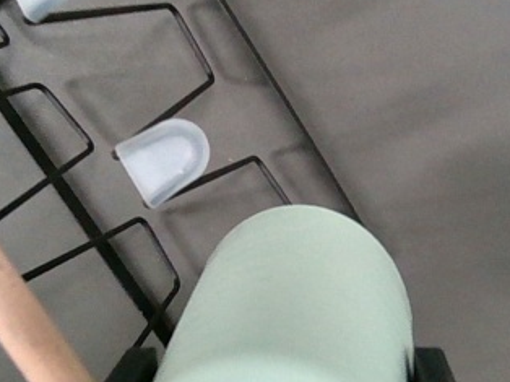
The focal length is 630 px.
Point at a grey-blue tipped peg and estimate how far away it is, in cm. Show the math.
Pixel: (163, 163)
Edges: (131, 180), (204, 133)
Size in pixels = sqrt((204 - 131)^2 + (180 - 133)^2) = 87 px
Actual size: about 2.7 cm
Depth = focal length * actual size / size in pixels = 630 * 2.7 / 87 = 19.6 cm
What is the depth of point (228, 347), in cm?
12.3
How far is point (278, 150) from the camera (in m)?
0.337
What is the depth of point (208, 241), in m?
0.351
